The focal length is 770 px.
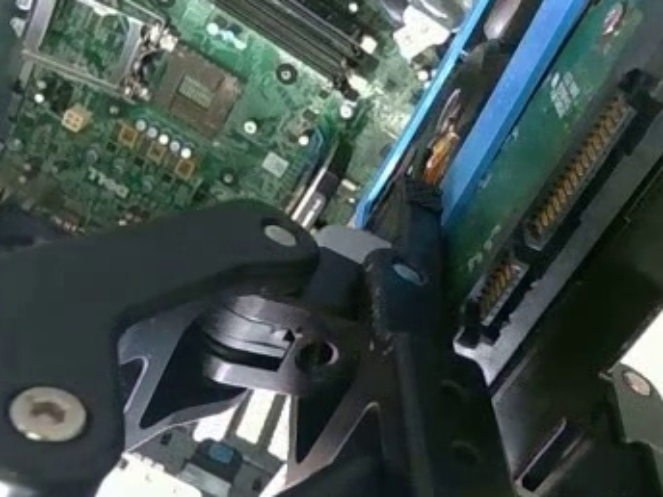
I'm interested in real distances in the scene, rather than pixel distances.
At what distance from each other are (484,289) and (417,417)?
0.144ft

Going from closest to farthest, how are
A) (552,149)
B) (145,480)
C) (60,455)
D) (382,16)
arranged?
(60,455) < (552,149) < (145,480) < (382,16)

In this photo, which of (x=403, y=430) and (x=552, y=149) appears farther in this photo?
(x=552, y=149)

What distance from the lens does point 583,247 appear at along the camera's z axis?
0.112 metres

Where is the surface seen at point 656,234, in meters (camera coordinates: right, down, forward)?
(0.048, -0.002, 0.108)

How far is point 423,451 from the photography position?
0.252ft

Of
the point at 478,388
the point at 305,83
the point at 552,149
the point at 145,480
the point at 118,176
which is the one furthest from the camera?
the point at 118,176

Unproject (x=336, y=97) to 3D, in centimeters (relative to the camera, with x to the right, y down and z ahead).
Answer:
(0.4, -8.5, 44.0)

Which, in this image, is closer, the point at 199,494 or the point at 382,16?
the point at 199,494

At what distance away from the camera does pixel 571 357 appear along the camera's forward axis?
120 mm

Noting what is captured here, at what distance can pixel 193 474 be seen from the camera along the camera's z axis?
1.283 feet

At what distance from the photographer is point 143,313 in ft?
0.284

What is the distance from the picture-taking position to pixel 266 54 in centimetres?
43.7

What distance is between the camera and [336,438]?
3.91 inches

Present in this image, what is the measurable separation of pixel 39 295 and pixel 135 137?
0.403 meters

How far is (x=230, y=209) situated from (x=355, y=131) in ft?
1.127

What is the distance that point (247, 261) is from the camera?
0.101 m

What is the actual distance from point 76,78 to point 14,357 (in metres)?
0.415

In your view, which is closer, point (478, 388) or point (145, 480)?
point (478, 388)

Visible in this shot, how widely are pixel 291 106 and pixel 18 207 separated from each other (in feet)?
0.529

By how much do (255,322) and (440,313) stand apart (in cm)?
2.8

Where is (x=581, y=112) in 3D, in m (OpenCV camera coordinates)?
(0.036, -0.020, 0.108)

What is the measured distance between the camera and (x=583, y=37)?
0.389 ft
